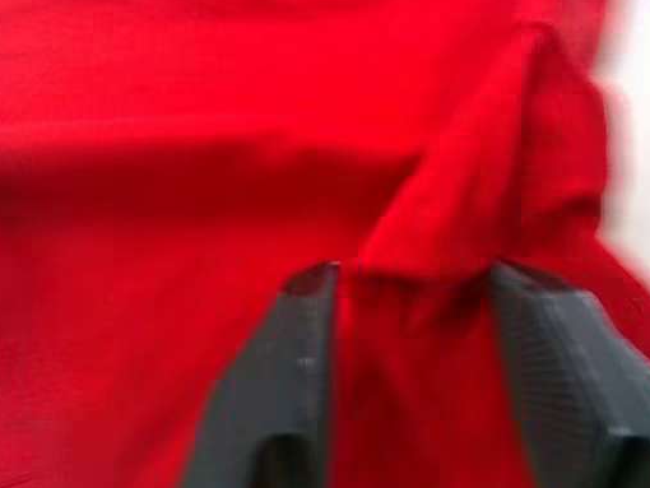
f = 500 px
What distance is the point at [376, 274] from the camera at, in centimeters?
9.5
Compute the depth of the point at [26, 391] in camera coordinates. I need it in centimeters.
13.0
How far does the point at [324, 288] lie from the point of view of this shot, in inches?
3.2
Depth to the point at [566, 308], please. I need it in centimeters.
6.9
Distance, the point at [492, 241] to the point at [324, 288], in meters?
0.037
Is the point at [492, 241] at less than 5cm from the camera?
No
